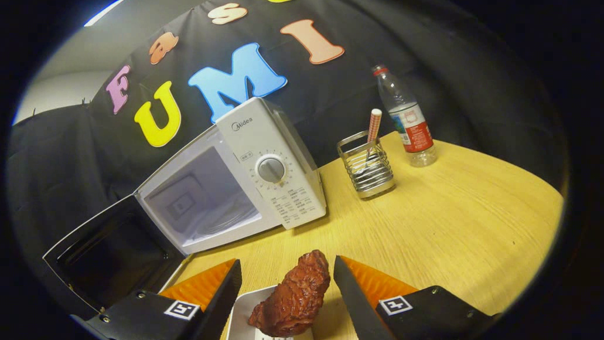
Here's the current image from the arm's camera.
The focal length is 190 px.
sensor-to-point at (327, 171) distance:
22in
white microwave in frame:
Yes
distance from camera to the point at (144, 177):
29in
